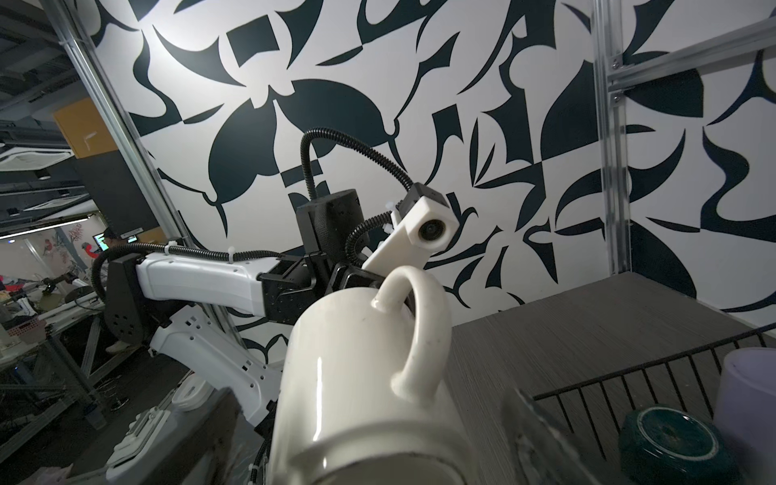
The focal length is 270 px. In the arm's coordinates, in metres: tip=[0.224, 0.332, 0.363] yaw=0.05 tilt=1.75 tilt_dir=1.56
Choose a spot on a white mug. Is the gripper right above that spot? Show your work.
White mug: at (367, 420)
Where the gripper would land: (367, 399)
Gap right in the picture ≈ 0.000 m
Gap up in the picture ≈ -0.006 m
Picture right, in the arm's axes = (cos(yaw), sin(yaw)) = (cos(0.05), sin(0.05)) = (0.999, 0.050)
Picture up, in the arm's axes = (-sin(yaw), cos(yaw)) = (-0.050, 0.999)
Move = gap right · picture right + gap up · picture up = 0.000 · (0.999, 0.050) + (-0.006) · (-0.050, 0.999) = (0.000, -0.006) m
Goal = tip + move = (0.224, 0.332) + (0.000, -0.006) = (0.224, 0.326) m
Length of the move = √(0.000² + (-0.006)²) = 0.006 m
Lined up (within 0.02 m)? 0.006 < 0.02, so yes
